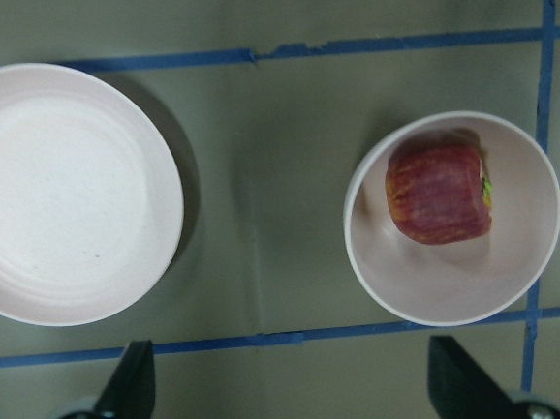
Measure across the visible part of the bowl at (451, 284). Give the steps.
Physical size ≈ 15.2 cm
Edges: (451, 112), (451, 325)
Size in the image = 325 - 112 = 213 px
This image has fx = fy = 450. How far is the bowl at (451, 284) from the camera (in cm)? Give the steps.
Depth = focal length × physical size / size in the image = 450 × 15.2 / 213 = 32.1 cm
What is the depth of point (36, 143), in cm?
34.5
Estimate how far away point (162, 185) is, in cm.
34.4
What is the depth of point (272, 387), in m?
0.401
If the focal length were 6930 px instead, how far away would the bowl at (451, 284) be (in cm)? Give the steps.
Depth = focal length × physical size / size in the image = 6930 × 15.2 / 213 = 494.5 cm
